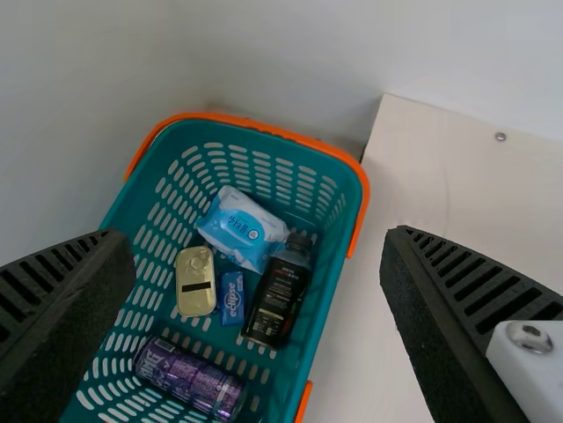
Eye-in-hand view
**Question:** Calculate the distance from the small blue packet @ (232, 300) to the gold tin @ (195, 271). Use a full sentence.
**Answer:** The real-world distance between the small blue packet @ (232, 300) and the gold tin @ (195, 271) is approximately 69 millimetres.

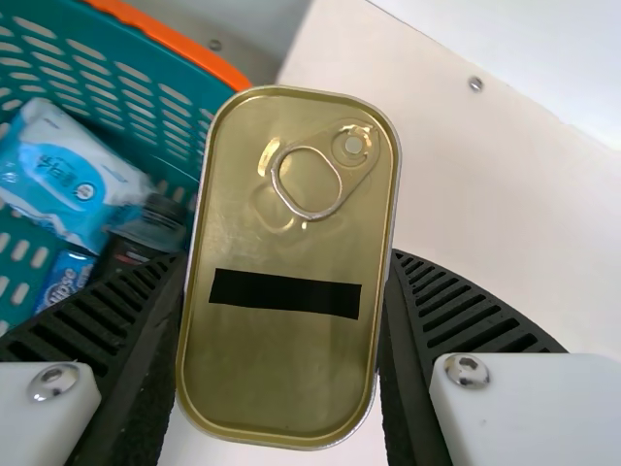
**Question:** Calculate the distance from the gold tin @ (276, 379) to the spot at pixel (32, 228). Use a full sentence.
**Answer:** The real-world distance between the gold tin @ (276, 379) and the spot at pixel (32, 228) is approximately 365 millimetres.

